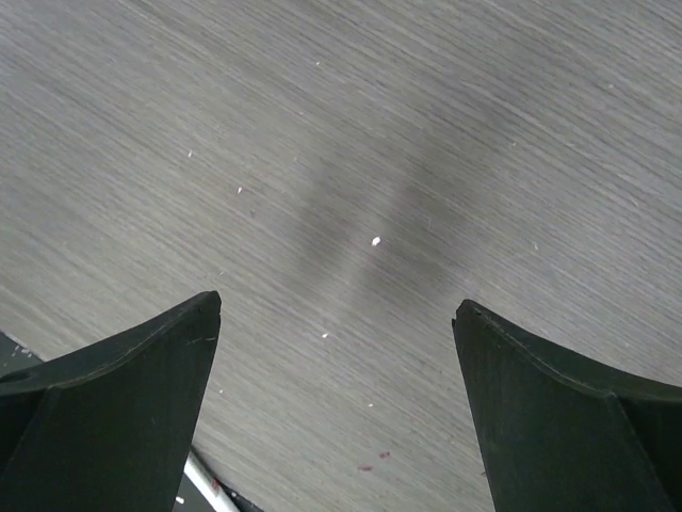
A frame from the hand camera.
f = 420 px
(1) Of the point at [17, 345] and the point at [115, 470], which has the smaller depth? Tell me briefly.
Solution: The closer one is the point at [115, 470].
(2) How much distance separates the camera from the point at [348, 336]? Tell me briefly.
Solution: It's about 23.8 centimetres away.
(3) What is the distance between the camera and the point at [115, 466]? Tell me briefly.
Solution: 8.2 centimetres, roughly.
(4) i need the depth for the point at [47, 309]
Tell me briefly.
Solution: Looks like 26.8 centimetres.
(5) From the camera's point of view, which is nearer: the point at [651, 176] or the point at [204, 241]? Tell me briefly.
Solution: The point at [651, 176], it seems.
